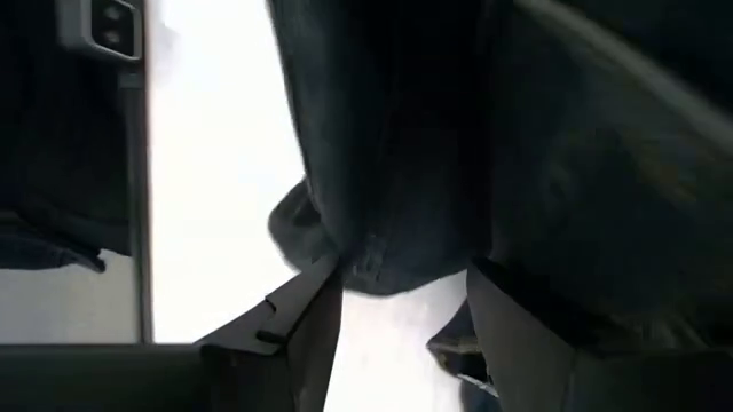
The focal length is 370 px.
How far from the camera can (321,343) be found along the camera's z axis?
0.263ft

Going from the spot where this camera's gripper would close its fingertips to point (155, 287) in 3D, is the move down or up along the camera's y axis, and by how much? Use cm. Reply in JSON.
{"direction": "down", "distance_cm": 5.4}

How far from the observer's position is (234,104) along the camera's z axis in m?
0.308

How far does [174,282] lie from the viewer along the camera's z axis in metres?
0.330

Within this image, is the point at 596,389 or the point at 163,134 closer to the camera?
the point at 596,389

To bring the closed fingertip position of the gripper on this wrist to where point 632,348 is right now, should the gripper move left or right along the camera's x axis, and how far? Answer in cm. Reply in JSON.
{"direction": "right", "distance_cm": 3.1}

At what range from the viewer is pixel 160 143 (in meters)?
0.323

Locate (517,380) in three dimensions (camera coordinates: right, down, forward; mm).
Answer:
(31, 36, 76)

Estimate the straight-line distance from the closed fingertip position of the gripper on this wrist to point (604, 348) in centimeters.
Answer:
5.8

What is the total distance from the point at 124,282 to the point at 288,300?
34.6 cm

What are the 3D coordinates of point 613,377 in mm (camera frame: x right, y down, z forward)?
(34, 23, 50)

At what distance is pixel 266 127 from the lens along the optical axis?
303 millimetres

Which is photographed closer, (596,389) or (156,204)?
(596,389)

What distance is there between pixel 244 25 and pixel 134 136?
140 mm

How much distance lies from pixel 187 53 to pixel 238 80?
0.178 feet

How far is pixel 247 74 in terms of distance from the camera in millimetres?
304

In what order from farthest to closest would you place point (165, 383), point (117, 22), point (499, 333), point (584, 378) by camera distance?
point (117, 22) → point (499, 333) → point (584, 378) → point (165, 383)

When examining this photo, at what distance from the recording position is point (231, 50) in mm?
305

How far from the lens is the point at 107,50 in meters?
0.297

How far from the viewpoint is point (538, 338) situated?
0.223 feet

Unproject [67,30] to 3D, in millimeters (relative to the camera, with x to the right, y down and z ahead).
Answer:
(-236, -140, 289)

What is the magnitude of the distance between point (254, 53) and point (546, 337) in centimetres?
30.5

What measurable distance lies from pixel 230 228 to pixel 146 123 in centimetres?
12.2

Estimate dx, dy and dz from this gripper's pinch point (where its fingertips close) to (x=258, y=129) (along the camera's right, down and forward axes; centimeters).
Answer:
(-10.0, -8.2, 19.6)

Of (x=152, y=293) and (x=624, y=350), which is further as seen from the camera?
(x=152, y=293)

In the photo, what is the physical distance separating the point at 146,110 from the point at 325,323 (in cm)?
32.4

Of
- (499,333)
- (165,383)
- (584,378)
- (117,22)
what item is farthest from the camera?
(117,22)
